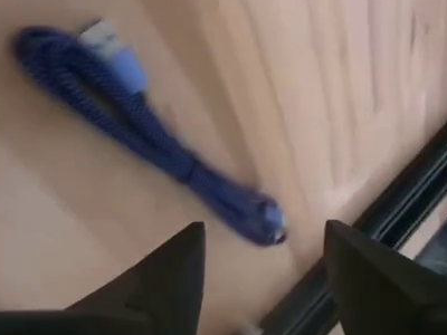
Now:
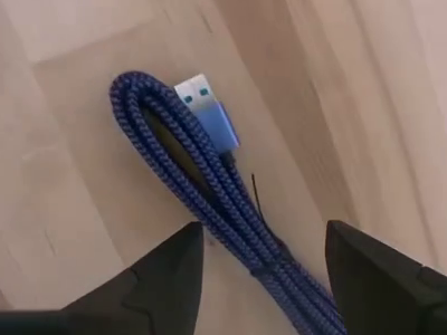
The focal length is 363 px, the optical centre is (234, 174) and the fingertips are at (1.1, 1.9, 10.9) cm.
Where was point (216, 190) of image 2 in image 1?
[140, 126]
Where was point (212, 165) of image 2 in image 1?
[136, 110]
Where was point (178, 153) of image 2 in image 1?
[107, 102]
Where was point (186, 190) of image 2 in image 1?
[114, 130]
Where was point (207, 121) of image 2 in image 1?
[119, 67]
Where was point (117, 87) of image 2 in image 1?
[37, 45]
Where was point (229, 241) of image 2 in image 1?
[157, 164]
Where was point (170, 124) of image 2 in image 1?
[100, 83]
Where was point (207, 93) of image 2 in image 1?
[115, 39]
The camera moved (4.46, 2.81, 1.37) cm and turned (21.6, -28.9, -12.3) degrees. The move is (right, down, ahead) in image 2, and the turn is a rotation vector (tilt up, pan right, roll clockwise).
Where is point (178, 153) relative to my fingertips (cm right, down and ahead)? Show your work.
Same point in image 1: (107, 102)
Lens distortion: small
With the camera's turn undone = (107, 102) rotated by (-21.6, 28.9, 12.3) degrees = (299, 238)
Parallax in x = 299 - 178 = 121 px
Pixels from centre = 299 - 234 = 65 px
Depth = (focal length × move right - pixels from centre × move ahead) / parallax = (363 × 4.46 - 65 × 1.37) / 121 = (1618.98 - 89.05) / 121 = 1529.93 / 121 = 12.6 cm
Right of the camera = (x - centre x) × depth / focal length = (178 - 234) × 12.6 / 363 = -1.9 cm
Down from the camera = (y - centre y) × depth / focal length = (153 - 174) × 12.6 / 363 = -0.7 cm
From the fingertips = (right, down, depth) - fingertips = (-1.9, -0.7, 12.6) - (1.1, 1.9, 10.9) = (-3.0, -2.6, 1.7) cm
Between the fingers? no
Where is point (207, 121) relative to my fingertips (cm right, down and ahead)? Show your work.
Same point in image 1: (119, 67)
Lens distortion: small
With the camera's turn undone = (119, 67) rotated by (-21.6, 28.9, 12.3) degrees = (318, 208)
Parallax in x = 318 - 207 = 111 px
Pixels from centre = 318 - 234 = 84 px
Depth = (focal length × move right - pixels from centre × move ahead) / parallax = (363 × 4.46 - 84 × 1.37) / 111 = (1618.98 - 115.08) / 111 = 1503.9 / 111 = 13.5 cm
Right of the camera = (x - centre x) × depth / focal length = (207 - 234) × 13.5 / 363 = -1.0 cm
Down from the camera = (y - centre y) × depth / focal length = (121 - 174) × 13.5 / 363 = -2.0 cm
From the fingertips = (right, down, depth) - fingertips = (-1.0, -2.0, 13.5) - (1.1, 1.9, 10.9) = (-2.1, -3.9, 2.6) cm
Between the fingers? no
